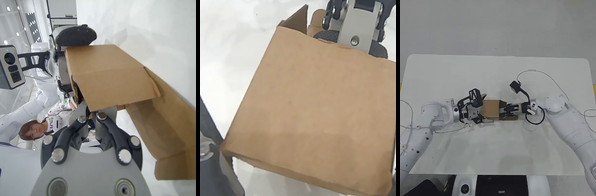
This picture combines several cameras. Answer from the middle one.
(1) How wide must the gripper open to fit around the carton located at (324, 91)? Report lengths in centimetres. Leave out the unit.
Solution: 8.3
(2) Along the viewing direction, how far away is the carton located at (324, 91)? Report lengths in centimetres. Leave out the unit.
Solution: 10.6
